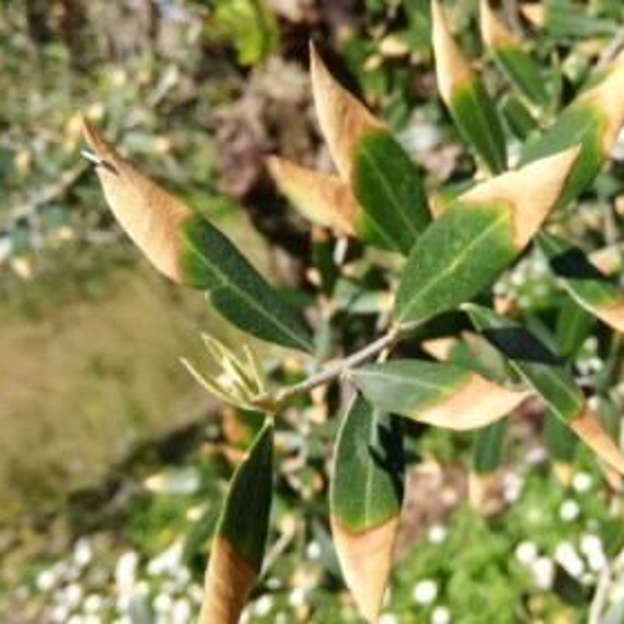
Query: What's the length of the vector from the green shrub leaf at pixel [371, 166] to the thin twig at pixel [335, 368]?
Result: 50 millimetres.
Query: How broad is the green shrub leaf at pixel [371, 166]?
Result: 14 millimetres.
